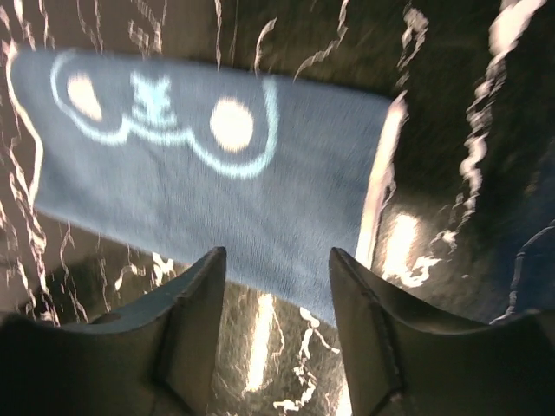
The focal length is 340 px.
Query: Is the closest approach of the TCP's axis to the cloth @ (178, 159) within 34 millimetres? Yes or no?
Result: no
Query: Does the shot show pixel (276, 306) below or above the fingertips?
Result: below
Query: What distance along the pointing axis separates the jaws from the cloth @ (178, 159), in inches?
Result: about 2.8 inches
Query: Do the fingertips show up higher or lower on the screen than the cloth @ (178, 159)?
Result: lower
